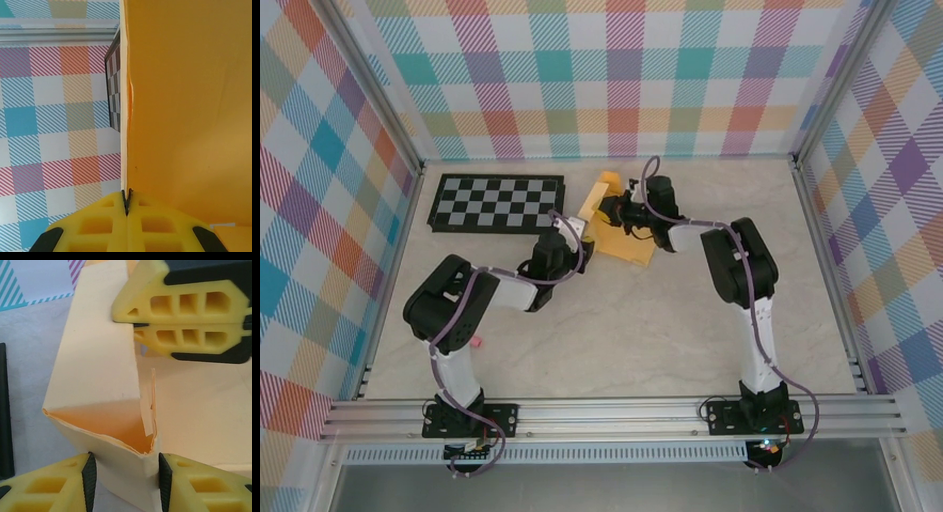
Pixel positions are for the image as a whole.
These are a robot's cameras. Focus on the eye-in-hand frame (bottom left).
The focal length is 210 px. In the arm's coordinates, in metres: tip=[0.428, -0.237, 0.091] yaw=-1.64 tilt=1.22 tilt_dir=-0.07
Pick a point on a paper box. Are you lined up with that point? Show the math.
Paper box: at (102, 364)
Where the gripper would land if lowered vertically: (127, 464)
Gap right in the image ≈ -0.010 m
Gap up in the image ≈ 0.029 m
Image right, in the arm's axes = (cos(yaw), sin(yaw)) = (cos(-1.64), sin(-1.64)) = (-0.069, -0.998)
Image up, in the arm's axes = (-sin(yaw), cos(yaw)) = (0.998, -0.069)
Move = gap right × image right + gap up × image up = -0.010 × (-0.069, -0.998) + 0.029 × (0.998, -0.069) = (0.030, 0.008) m
New position = tip + move = (0.428, -0.237) + (0.030, 0.008) = (0.458, -0.229) m
Distance to move = √(0.030² + 0.008²) = 0.031 m
Lined up (within 0.02 m)? 0.031 ≥ 0.02, so no
